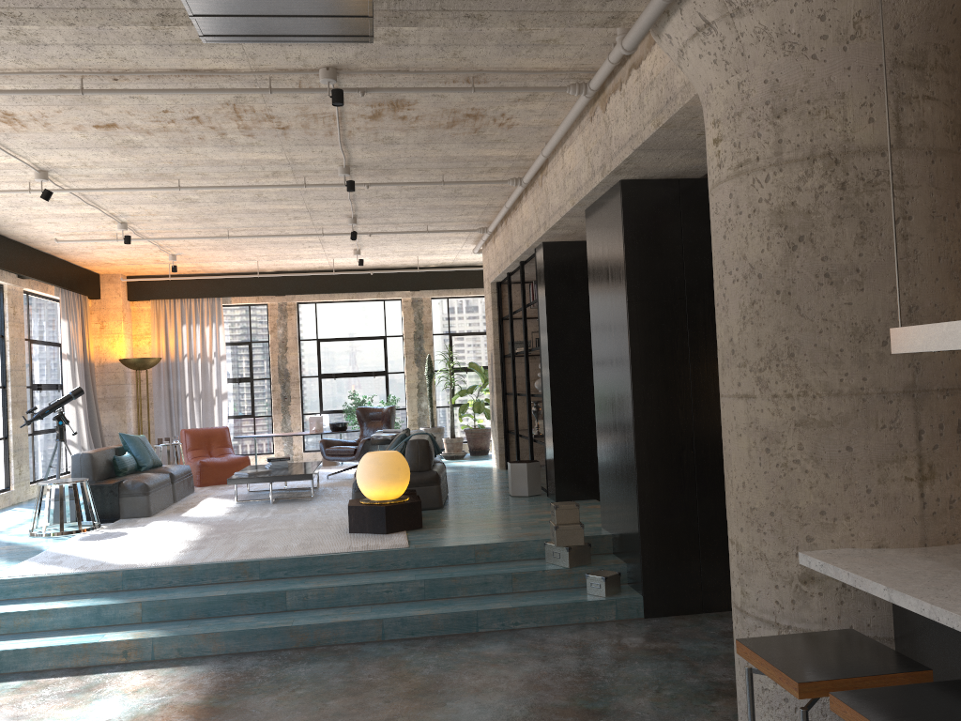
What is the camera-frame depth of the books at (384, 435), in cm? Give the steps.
Opposite edges: (370, 437), (403, 429)
Actual size parallel to the image plane ≈ 42.3 cm
Size in pixels = √((403 − 370)² + (437 − 429)²) = 34 px
Focal length ≈ 830 px
Distance from the camera = focal length × actual size / size in pixels = 830 × 42.3 / 34 = 1032.6 cm
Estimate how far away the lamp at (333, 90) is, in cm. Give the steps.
Opposite edges: (325, 67), (338, 107)
Actual size parallel to the image plane ≈ 26.6 cm
Size in pixels = √((338 − 325)² + (107 − 67)²) = 42 px
Distance from the camera = focal length × actual size / size in pixels = 830 × 26.6 / 42 = 525.7 cm
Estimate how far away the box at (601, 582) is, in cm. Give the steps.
Opposite edges: (585, 584), (620, 584)
Actual size parallel to the image plane ≈ 24.4 cm
Size in pixels = 620 − 585 = 35 px
Distance from the camera = focal length × actual size / size in pixels = 830 × 24.4 / 35 = 578.6 cm
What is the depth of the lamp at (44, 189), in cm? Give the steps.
Opposite edges: (39, 169), (47, 201)
Actual size parallel to the image plane ≈ 28.5 cm
Size in pixels = √((47 − 39)² + (201 − 169)²) = 33 px
Distance from the camera = focal length × actual size / size in pixels = 830 × 28.5 / 33 = 716.8 cm
